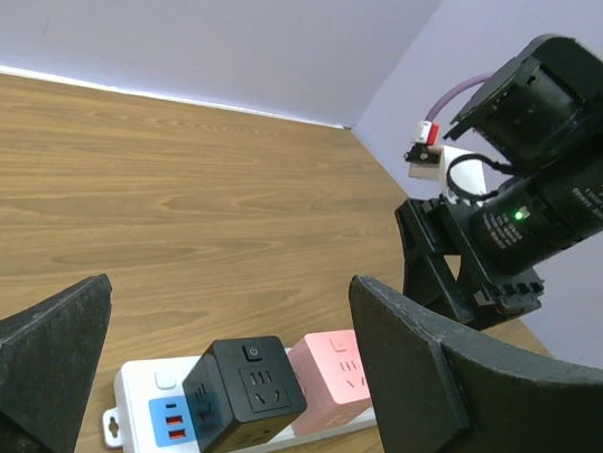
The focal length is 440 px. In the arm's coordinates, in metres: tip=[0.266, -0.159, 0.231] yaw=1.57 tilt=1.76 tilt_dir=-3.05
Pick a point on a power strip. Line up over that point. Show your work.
Power strip: at (144, 381)
Spot straight below the gripper: below the picture
Gap right in the picture ≈ 0.013 m
Gap up in the picture ≈ 0.076 m
Picture right, in the arm's axes = (cos(yaw), sin(yaw)) = (cos(1.57), sin(1.57)) = (0.001, 1.000)
Picture up, in the arm's axes = (-sin(yaw), cos(yaw)) = (-1.000, 0.001)
Move = gap right * picture right + gap up * picture up = 0.013 * (0.001, 1.000) + 0.076 * (-1.000, 0.001) = (-0.076, 0.013) m
Goal = tip + move = (0.266, -0.159) + (-0.076, 0.013) = (0.190, -0.146) m
Length of the move = sqrt((-0.076)^2 + 0.013^2) = 0.077 m
Lined up already (within 0.02 m)? 0.077 >= 0.02, so no
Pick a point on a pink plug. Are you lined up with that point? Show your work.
Pink plug: at (325, 359)
Spot straight below the gripper: below the picture
Gap right in the picture ≈ 0.137 m
Gap up in the picture ≈ 0.096 m
Picture right, in the arm's axes = (cos(yaw), sin(yaw)) = (cos(1.57), sin(1.57)) = (0.001, 1.000)
Picture up, in the arm's axes = (-sin(yaw), cos(yaw)) = (-1.000, 0.001)
Move = gap right * picture right + gap up * picture up = 0.137 * (0.001, 1.000) + 0.096 * (-1.000, 0.001) = (-0.096, 0.137) m
Goal = tip + move = (0.266, -0.159) + (-0.096, 0.137) = (0.170, -0.022) m
Length of the move = sqrt((-0.096)^2 + 0.137^2) = 0.167 m
Lined up (within 0.02 m)? 0.167 >= 0.02, so no
